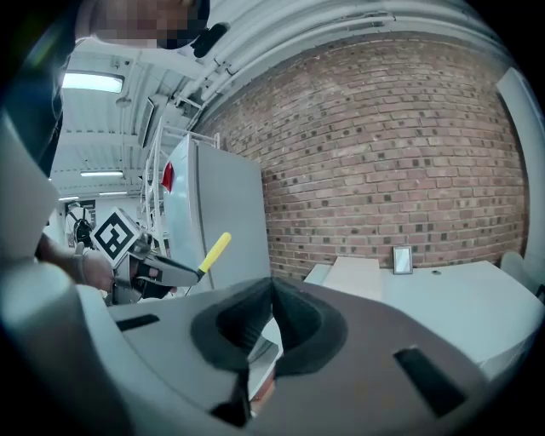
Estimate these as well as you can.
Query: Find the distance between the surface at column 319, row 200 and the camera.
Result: The estimated depth of the surface at column 319, row 200 from the camera is 77.9cm.
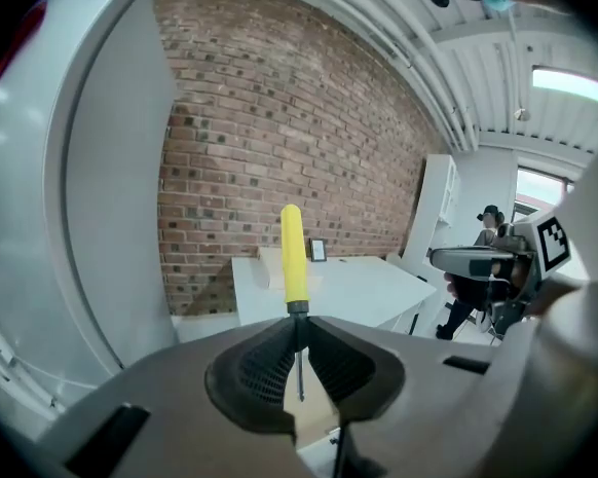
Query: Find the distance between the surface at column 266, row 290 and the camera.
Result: The estimated depth of the surface at column 266, row 290 from the camera is 57.8cm.
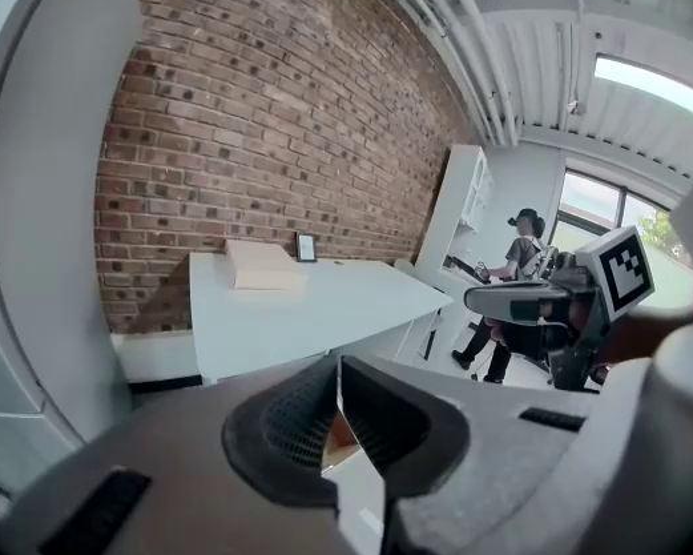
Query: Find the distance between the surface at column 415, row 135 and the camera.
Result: The estimated depth of the surface at column 415, row 135 from the camera is 120.0cm.
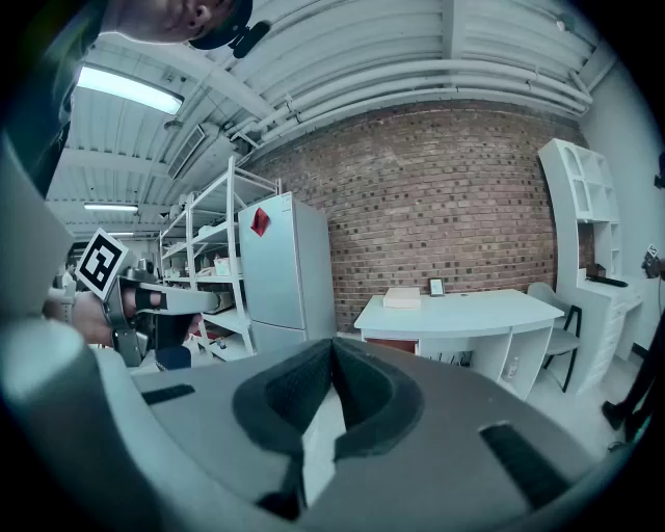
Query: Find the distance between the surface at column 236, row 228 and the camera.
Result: The estimated depth of the surface at column 236, row 228 from the camera is 108.9cm.
